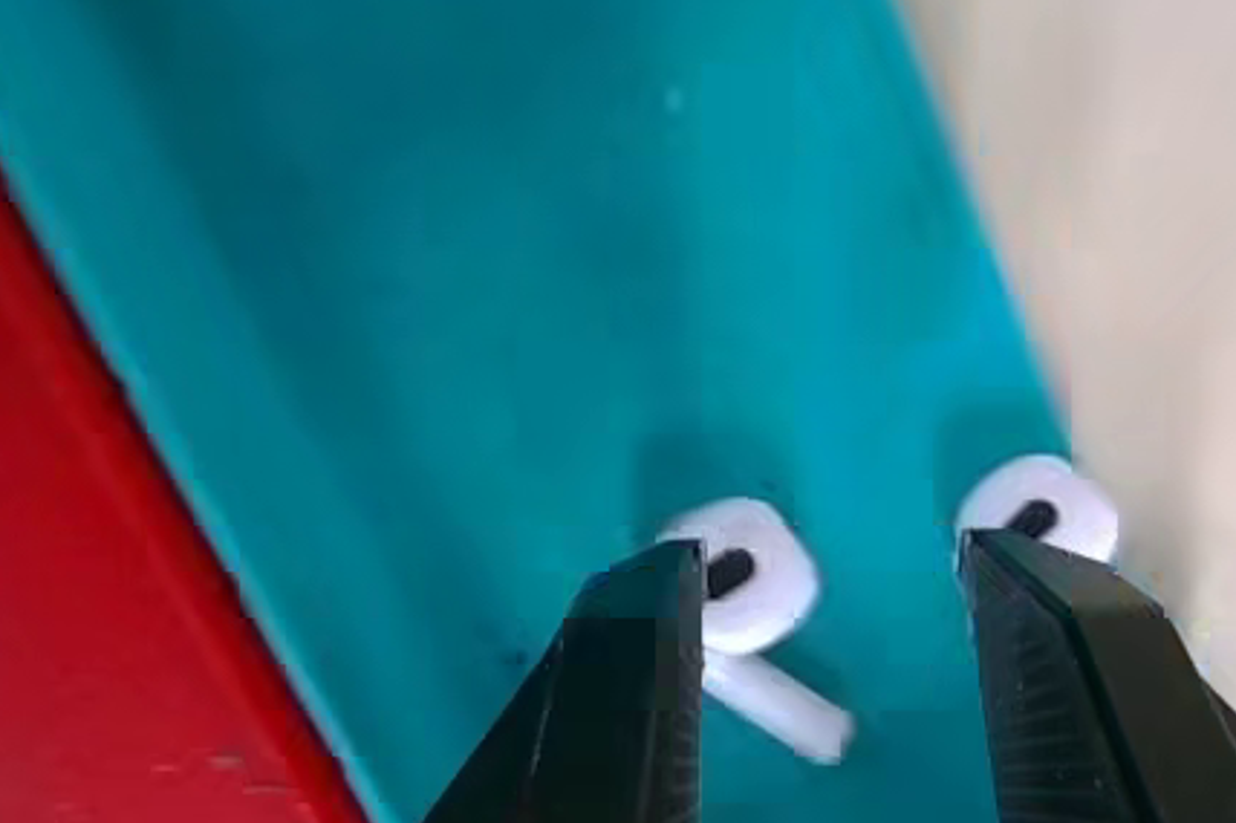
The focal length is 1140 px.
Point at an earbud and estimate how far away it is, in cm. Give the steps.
Pixel: (758, 567)
Endpoints: (724, 500), (796, 749)
Span in pixels = √((796 - 724)² + (749 - 500)²) = 259 px
Actual span ≈ 3.3 cm
Distance from the camera = focal length × actual span / span in pixels = 1140 × 3.3 / 259 = 14.5 cm
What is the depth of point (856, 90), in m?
0.134
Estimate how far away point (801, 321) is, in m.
0.139
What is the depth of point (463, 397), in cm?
13.3
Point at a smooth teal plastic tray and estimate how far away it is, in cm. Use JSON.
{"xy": [630, 183], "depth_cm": 13.2}
